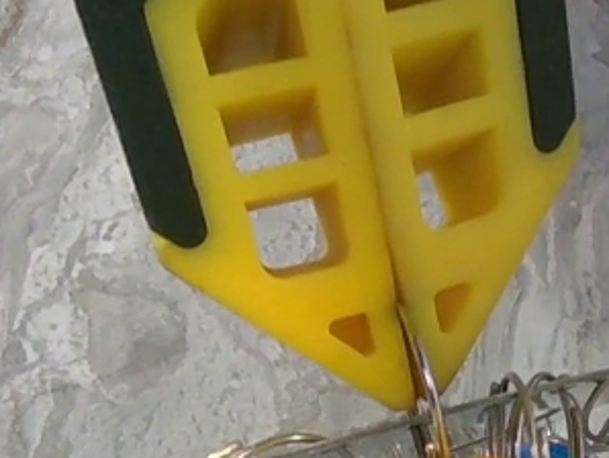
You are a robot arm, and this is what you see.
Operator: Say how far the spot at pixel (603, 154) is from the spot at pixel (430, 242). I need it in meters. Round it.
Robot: 0.23
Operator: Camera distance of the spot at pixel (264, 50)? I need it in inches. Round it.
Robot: 4
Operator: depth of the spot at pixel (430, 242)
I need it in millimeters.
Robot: 92
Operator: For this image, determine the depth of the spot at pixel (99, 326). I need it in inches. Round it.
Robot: 10
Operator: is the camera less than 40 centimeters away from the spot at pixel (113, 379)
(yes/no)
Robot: Yes
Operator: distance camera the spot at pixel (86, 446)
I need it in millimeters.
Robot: 227
